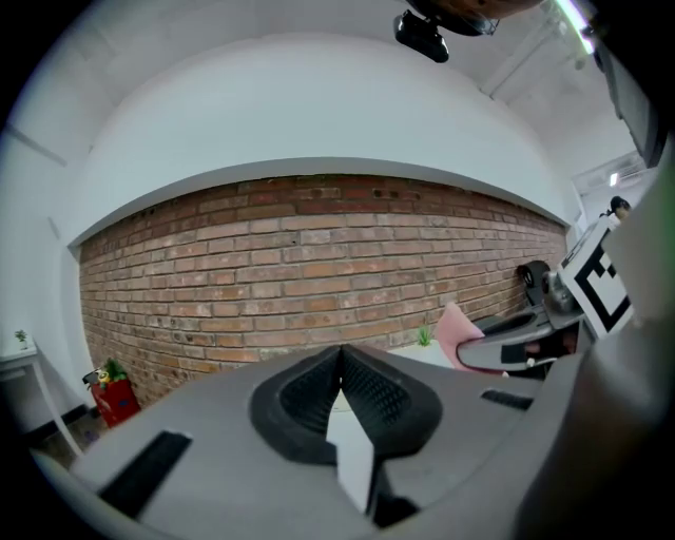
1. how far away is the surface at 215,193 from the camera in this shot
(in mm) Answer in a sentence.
Relative to the camera, the surface at 215,193 sits at a depth of 523 mm.
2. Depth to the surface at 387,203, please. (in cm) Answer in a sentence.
The surface at 387,203 appears at a camera distance of 60.5 cm.
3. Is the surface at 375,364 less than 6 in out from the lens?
yes
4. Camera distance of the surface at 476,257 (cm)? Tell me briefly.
The depth of the surface at 476,257 is 64.3 cm.
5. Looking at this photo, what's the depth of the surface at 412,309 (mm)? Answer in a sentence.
The surface at 412,309 has a depth from the camera of 579 mm.
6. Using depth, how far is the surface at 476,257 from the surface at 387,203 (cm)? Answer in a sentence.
The direct distance between the surface at 476,257 and the surface at 387,203 works out to 53.1 cm.
